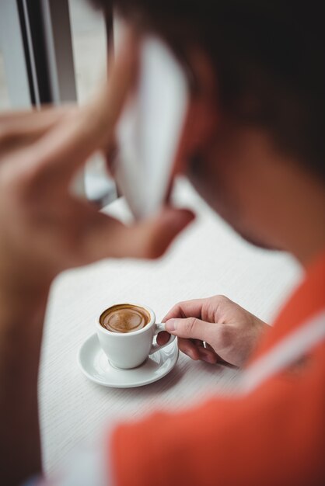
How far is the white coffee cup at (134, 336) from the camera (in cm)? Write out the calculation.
Edge pixels: (97, 331), (164, 331)
Real span ≈ 9.4 cm
Span in pixels = 164 - 97 = 67 px
Focal length ≈ 460 px
Distance = focal length * real span / span in pixels = 460 * 9.4 / 67 = 64.5 cm
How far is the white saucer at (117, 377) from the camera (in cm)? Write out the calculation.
Edge pixels: (78, 357), (177, 360)
Real span ≈ 14.2 cm
Span in pixels = sqrt((177 - 78)^2 + (360 - 357)^2) = 99 px
Distance = focal length * real span / span in pixels = 460 * 14.2 / 99 = 66.0 cm
